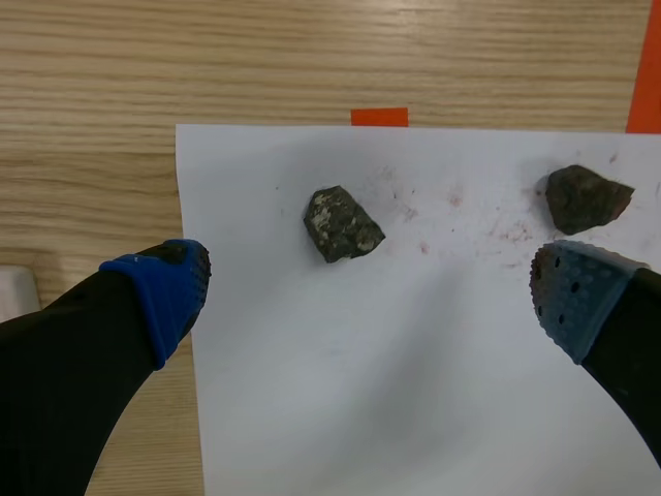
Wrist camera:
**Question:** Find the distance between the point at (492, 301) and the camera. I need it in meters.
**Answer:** about 0.163 m

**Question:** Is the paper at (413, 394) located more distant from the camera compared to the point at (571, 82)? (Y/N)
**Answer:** Y

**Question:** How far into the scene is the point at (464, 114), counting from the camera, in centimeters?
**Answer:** about 14.3 cm

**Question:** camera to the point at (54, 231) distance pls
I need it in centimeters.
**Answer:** about 14.4 cm

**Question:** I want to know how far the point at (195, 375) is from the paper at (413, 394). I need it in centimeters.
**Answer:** about 9.1 cm

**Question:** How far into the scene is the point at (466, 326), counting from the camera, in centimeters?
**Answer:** about 16.5 cm

